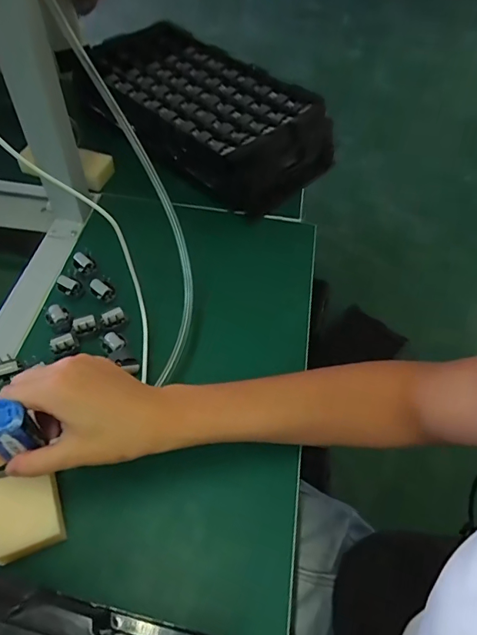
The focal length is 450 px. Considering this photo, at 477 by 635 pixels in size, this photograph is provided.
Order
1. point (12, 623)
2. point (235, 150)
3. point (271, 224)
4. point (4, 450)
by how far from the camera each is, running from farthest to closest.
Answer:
1. point (271, 224)
2. point (235, 150)
3. point (4, 450)
4. point (12, 623)

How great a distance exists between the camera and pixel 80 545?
1.193 ft

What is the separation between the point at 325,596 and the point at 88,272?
0.428 m

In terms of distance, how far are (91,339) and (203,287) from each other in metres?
0.167

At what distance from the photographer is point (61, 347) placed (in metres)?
0.446

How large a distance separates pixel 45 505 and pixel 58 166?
358 millimetres

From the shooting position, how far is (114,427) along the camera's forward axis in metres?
0.331

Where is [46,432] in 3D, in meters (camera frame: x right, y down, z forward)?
(-0.157, 0.094, 0.368)

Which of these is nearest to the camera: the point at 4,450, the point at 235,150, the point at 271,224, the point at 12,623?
the point at 12,623

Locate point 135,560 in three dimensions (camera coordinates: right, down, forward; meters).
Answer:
(-0.082, 0.195, 0.360)

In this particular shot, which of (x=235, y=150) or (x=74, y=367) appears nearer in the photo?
(x=74, y=367)

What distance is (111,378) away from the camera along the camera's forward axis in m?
0.355

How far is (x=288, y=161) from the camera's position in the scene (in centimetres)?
62.8

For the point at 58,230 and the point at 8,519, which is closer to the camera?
the point at 8,519

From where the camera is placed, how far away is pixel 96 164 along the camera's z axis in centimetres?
63.3

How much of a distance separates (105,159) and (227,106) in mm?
186

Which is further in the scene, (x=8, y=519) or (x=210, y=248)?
(x=210, y=248)

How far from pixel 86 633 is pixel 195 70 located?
0.691m

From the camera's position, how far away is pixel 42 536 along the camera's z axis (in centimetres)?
34.0

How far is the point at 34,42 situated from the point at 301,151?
0.352 m

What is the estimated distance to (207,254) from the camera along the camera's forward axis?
0.591 metres

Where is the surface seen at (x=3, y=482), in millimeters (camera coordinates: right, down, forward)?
(-187, 131, 358)

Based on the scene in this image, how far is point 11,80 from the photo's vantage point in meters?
0.443
